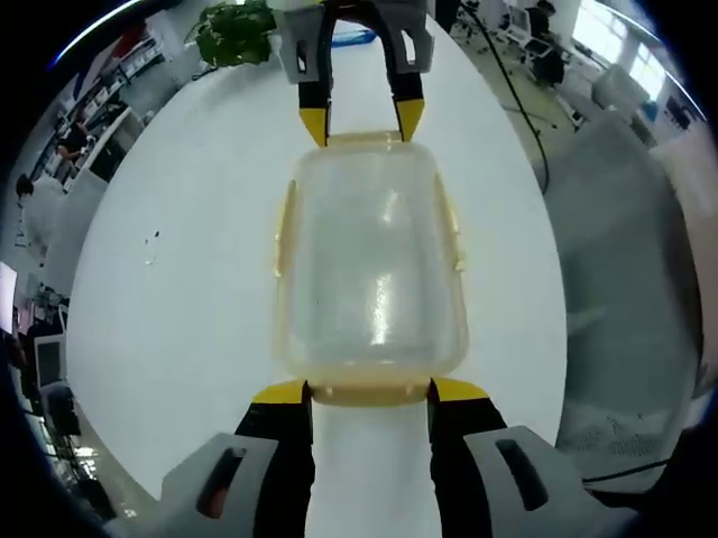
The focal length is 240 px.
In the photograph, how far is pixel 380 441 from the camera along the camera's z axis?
17.6 cm

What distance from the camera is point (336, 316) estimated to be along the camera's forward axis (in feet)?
0.592

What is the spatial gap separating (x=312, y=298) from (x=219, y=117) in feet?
1.675

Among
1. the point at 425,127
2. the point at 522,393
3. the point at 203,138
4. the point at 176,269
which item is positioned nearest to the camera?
the point at 522,393

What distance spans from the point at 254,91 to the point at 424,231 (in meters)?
0.549

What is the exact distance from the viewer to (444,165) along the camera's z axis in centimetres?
27.3

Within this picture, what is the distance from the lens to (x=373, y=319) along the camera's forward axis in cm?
17.9

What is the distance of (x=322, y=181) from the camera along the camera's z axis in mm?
201

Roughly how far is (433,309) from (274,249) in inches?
6.98

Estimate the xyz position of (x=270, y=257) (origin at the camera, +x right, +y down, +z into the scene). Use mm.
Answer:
(-104, -13, 246)

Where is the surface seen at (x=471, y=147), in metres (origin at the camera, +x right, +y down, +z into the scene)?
(0.150, -0.173, 0.282)

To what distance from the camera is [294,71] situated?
0.115 metres

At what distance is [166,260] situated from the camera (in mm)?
261

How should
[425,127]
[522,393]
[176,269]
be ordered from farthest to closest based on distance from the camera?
[425,127] → [176,269] → [522,393]

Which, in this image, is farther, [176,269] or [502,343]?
[176,269]

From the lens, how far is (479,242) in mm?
234

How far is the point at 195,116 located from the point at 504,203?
733 mm

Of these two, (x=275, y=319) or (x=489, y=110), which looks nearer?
(x=275, y=319)

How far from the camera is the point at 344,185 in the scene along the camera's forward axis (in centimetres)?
20.3

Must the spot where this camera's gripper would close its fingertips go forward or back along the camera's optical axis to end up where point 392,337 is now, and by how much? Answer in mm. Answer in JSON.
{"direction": "forward", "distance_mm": 49}

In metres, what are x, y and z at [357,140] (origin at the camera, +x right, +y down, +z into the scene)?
(-0.007, -0.108, 0.180)

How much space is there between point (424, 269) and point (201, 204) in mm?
327

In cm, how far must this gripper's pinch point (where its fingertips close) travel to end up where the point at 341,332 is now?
5.4

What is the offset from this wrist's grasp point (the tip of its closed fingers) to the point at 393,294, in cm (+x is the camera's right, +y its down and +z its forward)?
(2.4, -3.1, 5.9)

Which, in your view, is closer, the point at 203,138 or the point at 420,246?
the point at 420,246

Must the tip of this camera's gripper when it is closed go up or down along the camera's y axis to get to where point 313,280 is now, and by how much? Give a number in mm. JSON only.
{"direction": "up", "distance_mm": 41}

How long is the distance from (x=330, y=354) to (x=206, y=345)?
163 mm
